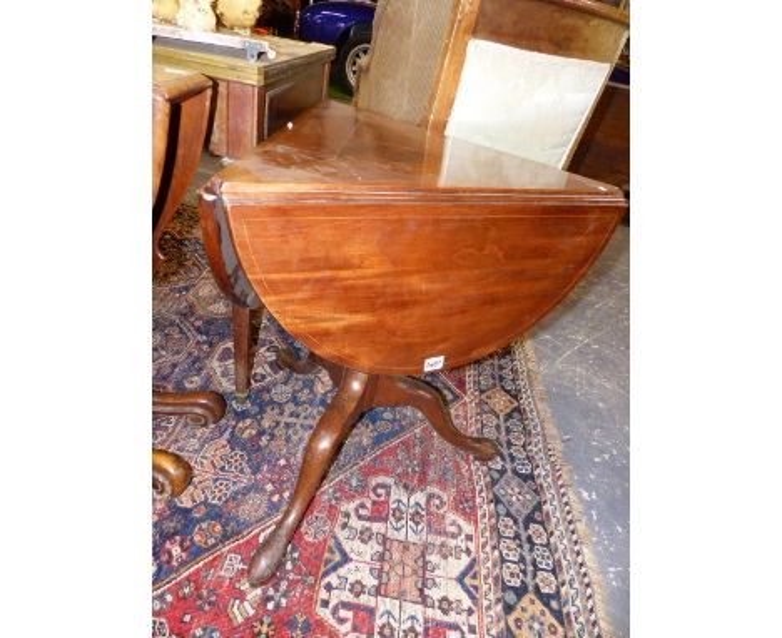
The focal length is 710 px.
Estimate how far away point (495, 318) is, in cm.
143.9
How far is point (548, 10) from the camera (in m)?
1.568
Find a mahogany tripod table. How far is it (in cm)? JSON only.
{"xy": [393, 263], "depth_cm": 124.4}
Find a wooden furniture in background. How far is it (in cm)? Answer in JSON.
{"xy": [166, 199], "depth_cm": 142.5}
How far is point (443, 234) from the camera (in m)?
1.248
